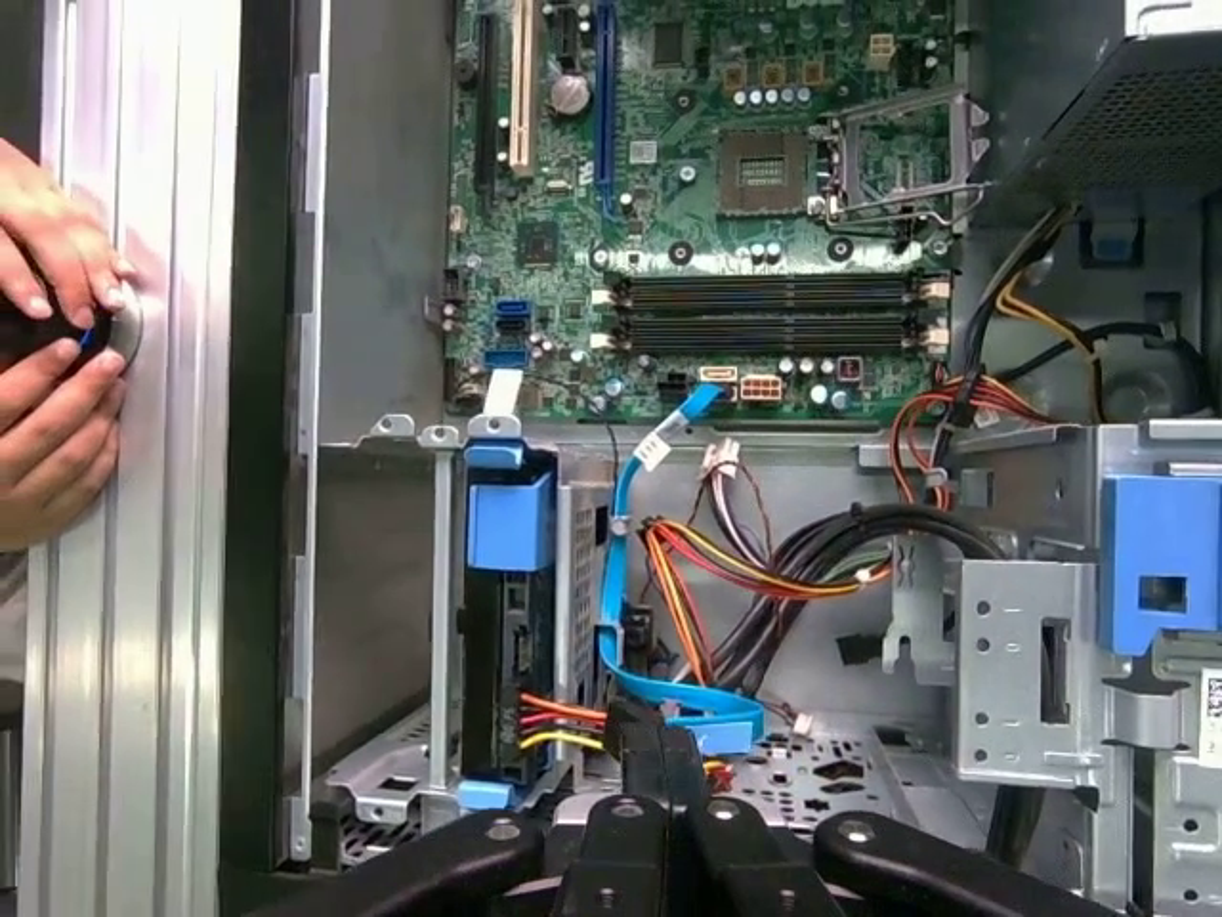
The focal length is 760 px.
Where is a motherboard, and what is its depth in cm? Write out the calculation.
Position in the image: (701, 190)
Edges: (451, 206), (947, 213)
Span in the image = √((947 - 451)² + (213 - 206)²) = 496 px
Real span ≈ 24.1 cm
Distance = focal length × real span / span in the image = 760 × 24.1 / 496 = 36.9 cm
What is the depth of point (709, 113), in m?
0.368
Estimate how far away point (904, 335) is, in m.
0.344
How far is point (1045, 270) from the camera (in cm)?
34.8
